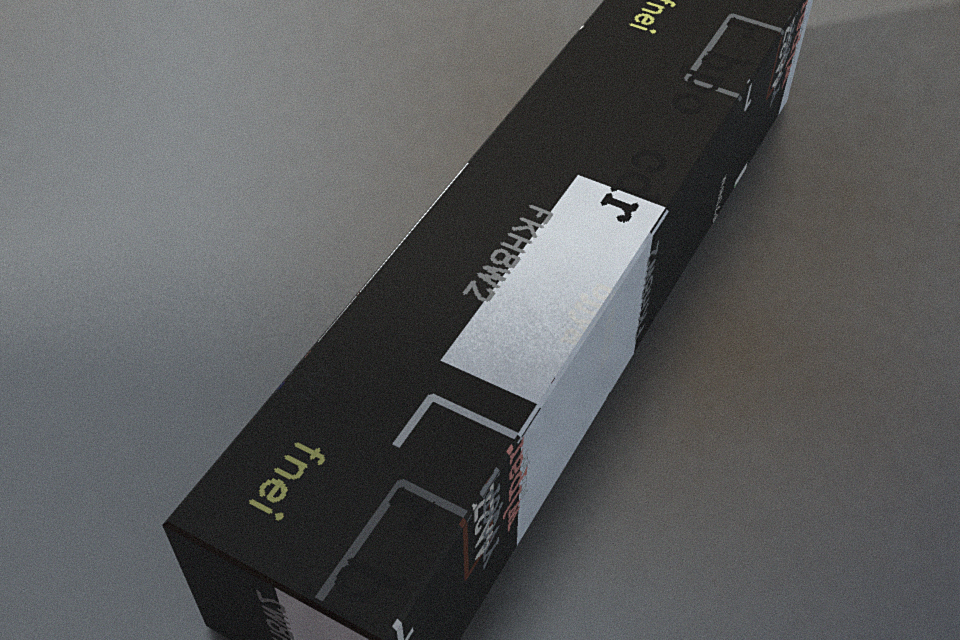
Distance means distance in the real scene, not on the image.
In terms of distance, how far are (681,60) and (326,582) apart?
0.15 meters

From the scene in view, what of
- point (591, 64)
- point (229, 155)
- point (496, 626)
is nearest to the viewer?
point (496, 626)

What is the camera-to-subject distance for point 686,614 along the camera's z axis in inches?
8.82

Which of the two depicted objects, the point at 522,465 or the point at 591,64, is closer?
the point at 522,465

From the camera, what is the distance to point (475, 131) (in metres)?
0.32

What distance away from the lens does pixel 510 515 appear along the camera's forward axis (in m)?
0.22

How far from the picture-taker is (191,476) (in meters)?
0.24

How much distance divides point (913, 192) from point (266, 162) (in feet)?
0.57

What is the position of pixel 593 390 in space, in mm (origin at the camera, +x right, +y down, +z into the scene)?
(24, 15, 241)

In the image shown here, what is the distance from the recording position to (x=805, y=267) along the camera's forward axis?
283 millimetres

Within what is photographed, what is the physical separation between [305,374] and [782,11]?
15.7cm

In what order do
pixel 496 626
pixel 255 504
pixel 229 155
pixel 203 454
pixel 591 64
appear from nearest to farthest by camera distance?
pixel 255 504 < pixel 496 626 < pixel 203 454 < pixel 591 64 < pixel 229 155

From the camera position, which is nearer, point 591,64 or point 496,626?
point 496,626

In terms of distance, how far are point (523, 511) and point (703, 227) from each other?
96 mm

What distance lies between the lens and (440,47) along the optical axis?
34.1 cm

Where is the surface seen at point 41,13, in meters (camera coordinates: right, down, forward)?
(-0.137, -0.095, 0.353)

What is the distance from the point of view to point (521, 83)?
13.00 inches

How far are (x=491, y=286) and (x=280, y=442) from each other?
0.05 meters

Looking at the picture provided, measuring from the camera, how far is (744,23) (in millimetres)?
280

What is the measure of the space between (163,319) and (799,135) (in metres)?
0.18

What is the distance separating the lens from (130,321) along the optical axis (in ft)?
0.90

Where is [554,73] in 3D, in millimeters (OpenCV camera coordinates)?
(18, -58, 268)

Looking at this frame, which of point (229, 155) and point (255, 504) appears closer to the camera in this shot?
point (255, 504)
